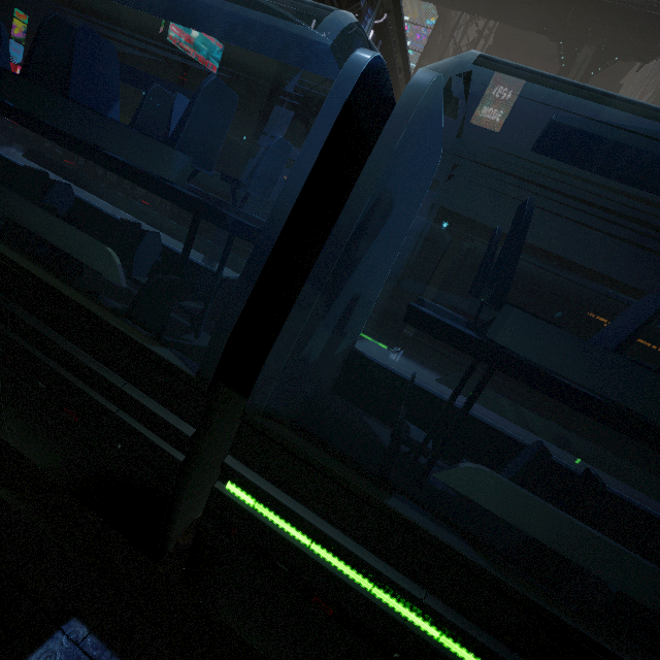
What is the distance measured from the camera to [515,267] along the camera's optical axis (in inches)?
85.7

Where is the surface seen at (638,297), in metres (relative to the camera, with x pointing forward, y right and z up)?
(21.38, 20.01, 2.10)

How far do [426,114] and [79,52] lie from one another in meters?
3.31

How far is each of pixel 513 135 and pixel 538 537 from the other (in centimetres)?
3844

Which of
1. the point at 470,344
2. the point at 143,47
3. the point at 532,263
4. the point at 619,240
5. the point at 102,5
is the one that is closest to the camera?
the point at 470,344

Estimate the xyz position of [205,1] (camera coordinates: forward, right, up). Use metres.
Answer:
(3.14, -1.18, 3.12)

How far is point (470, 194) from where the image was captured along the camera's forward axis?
2334 cm

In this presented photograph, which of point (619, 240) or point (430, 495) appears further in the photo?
point (619, 240)

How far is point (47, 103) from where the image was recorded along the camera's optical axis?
2.87 metres

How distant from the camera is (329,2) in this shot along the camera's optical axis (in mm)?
11023

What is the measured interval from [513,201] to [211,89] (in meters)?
24.9

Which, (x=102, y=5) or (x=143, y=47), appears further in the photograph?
(x=143, y=47)

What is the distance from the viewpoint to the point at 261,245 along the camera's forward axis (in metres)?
2.28

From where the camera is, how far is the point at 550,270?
8305 millimetres

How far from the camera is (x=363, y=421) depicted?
457cm

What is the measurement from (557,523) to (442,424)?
2.49m

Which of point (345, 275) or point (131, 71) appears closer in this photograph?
point (345, 275)

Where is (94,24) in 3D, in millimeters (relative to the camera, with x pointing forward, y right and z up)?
(17062, -12184, 15809)

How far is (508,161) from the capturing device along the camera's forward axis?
23.0m

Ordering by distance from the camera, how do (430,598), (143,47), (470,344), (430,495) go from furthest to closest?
(143,47) → (430,495) → (470,344) → (430,598)

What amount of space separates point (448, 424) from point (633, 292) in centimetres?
2506

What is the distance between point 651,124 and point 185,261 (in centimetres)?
4736

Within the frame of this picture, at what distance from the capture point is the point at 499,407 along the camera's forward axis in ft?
13.6
